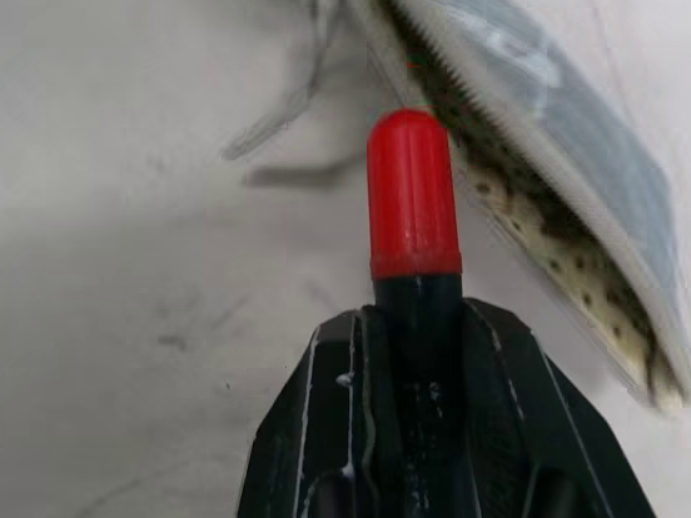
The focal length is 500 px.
The 3D distance between the spot at x=224, y=370 and the red marker seen at x=412, y=205 comes to 3 inches.
The z-distance from the camera to the spot at x=384, y=268 is 4 inches.
The camera's distance to the red marker seen at x=412, y=205 comes out to 4 inches.
The photo places the spot at x=448, y=431 at a depth of 3 inches.
The photo places the spot at x=429, y=348 at a depth of 3 inches.
